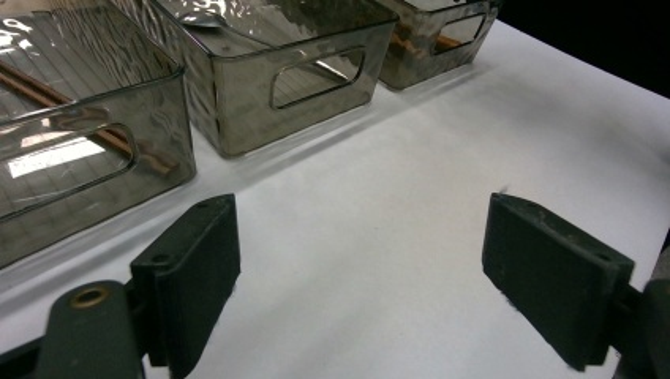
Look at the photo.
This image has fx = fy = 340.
Q: Tell me how far into the scene pixel x=604, y=253 sits, measured from the camera. Measure in millimetres. Roughly is fine.
A: 66
Q: So how far away from us is pixel x=523, y=250 in this picture in millimetres? Roughly is fine.
A: 82
Q: Guess how far pixel x=419, y=51 is from the lens. Measure in millimetres. Roughly is fine.
A: 309
Q: Pick the nearer of pixel x=405, y=19 and pixel x=255, y=65.
A: pixel x=255, y=65
Q: Which of these is closer to the viewer: pixel x=43, y=144 or pixel x=299, y=313?
A: pixel x=43, y=144
Q: Pixel x=405, y=19 from pixel x=419, y=51, distance in millimetres? Roughly is fine.
A: 32
